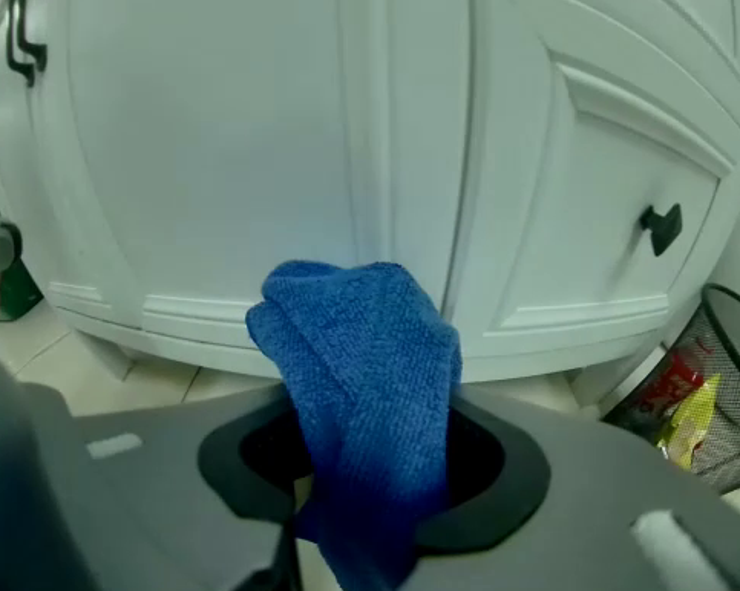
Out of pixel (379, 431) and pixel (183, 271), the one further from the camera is pixel (183, 271).
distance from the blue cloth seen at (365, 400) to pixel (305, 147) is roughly 4.2in
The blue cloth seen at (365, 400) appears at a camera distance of 2.7in.
